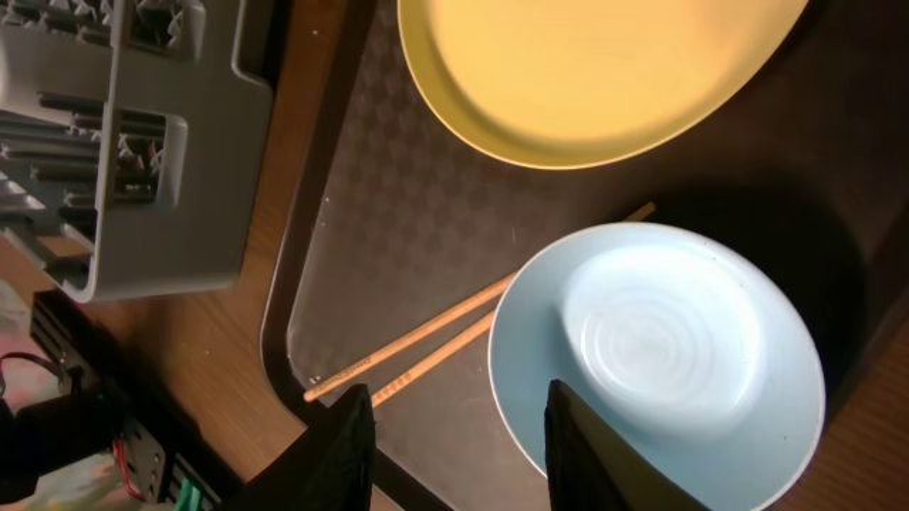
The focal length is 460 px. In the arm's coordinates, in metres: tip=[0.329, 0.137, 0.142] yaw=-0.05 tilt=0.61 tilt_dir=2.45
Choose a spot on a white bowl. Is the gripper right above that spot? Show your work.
White bowl: pixel (642, 317)
Where the gripper would land: (598, 306)
Offset right in the image: about 0.019 m
Offset up in the image: about -0.003 m
Image right, in the arm's axes = (cos(yaw), sin(yaw)) = (cos(-0.05), sin(-0.05)) = (0.999, -0.050)
Image up, in the arm's axes = (-sin(yaw), cos(yaw)) = (0.050, 0.999)
Move = offset right * image right + offset up * image up = 0.019 * (0.999, -0.050) + (-0.003) * (0.050, 0.999) = (0.019, -0.004) m
Target = tip + move = (0.329, 0.137) + (0.019, -0.004) = (0.348, 0.133) m
Length of the move = sqrt(0.019^2 + (-0.004)^2) = 0.019 m
Lined up (within 0.02 m)? 0.019 < 0.02, so yes
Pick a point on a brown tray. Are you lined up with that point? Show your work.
Brown tray: pixel (421, 219)
Where the gripper would land: (598, 306)
Offset right in the image: about -0.105 m
Offset up in the image: about 0.041 m
Image right, in the arm's axes = (cos(yaw), sin(yaw)) = (cos(-0.05), sin(-0.05)) = (0.999, -0.050)
Image up, in the arm's axes = (-sin(yaw), cos(yaw)) = (0.050, 0.999)
Move = offset right * image right + offset up * image up = -0.105 * (0.999, -0.050) + 0.041 * (0.050, 0.999) = (-0.103, 0.046) m
Target = tip + move = (0.329, 0.137) + (-0.103, 0.046) = (0.226, 0.183) m
Length of the move = sqrt((-0.103)^2 + 0.046^2) = 0.113 m
Lined up (within 0.02 m)? 0.113 >= 0.02, so no
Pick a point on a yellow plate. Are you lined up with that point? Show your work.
Yellow plate: pixel (565, 83)
Where the gripper would land: (598, 306)
Offset right in the image: about -0.019 m
Offset up in the image: about 0.108 m
Image right, in the arm's axes = (cos(yaw), sin(yaw)) = (cos(-0.05), sin(-0.05)) = (0.999, -0.050)
Image up, in the arm's axes = (-sin(yaw), cos(yaw)) = (0.050, 0.999)
Move = offset right * image right + offset up * image up = -0.019 * (0.999, -0.050) + 0.108 * (0.050, 0.999) = (-0.014, 0.109) m
Target = tip + move = (0.329, 0.137) + (-0.014, 0.109) = (0.315, 0.246) m
Length of the move = sqrt((-0.014)^2 + 0.109^2) = 0.110 m
Lined up (within 0.02 m)? 0.110 >= 0.02, so no
